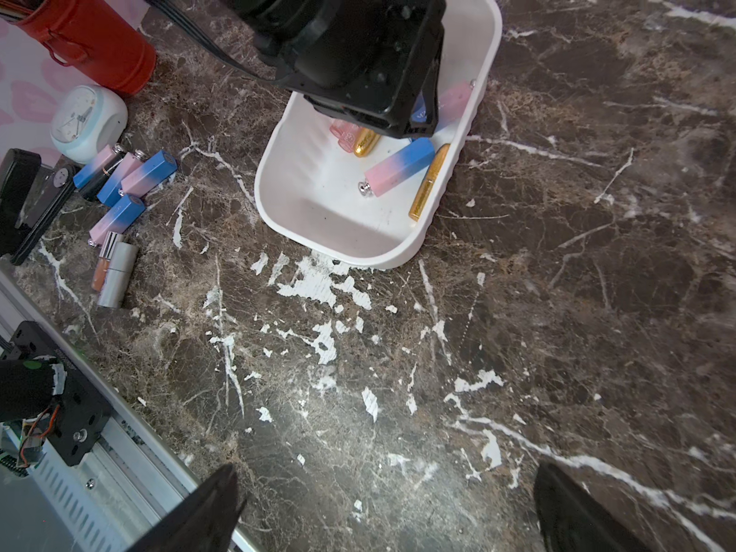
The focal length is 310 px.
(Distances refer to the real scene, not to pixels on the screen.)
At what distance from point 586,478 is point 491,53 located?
313mm

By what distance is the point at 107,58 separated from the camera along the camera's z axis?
433 millimetres

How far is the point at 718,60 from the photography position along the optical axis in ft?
0.810

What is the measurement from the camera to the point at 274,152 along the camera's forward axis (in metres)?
0.292

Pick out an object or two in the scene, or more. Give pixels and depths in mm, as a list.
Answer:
- orange gloss [100,274]: 393 mm
- blue-pink lipstick [399,167]: 296 mm

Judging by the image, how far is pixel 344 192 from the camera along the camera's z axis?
0.331m

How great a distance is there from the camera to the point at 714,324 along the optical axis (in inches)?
8.46

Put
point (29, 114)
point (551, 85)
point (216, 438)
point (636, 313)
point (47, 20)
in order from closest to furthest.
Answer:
point (636, 313), point (551, 85), point (216, 438), point (47, 20), point (29, 114)

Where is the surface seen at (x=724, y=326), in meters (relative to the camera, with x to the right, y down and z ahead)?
(0.263, 0.034, 0.213)

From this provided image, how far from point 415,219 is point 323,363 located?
0.157m

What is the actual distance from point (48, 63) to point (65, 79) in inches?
0.97

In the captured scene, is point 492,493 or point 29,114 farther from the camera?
point 29,114

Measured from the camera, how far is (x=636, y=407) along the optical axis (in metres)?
0.221

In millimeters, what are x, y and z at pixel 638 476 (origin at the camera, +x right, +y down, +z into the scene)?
(197, 135, 213)

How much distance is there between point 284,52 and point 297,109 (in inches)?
5.94

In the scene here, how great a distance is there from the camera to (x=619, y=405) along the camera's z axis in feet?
0.735

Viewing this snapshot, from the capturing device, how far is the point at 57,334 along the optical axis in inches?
16.82

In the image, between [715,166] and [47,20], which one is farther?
[47,20]
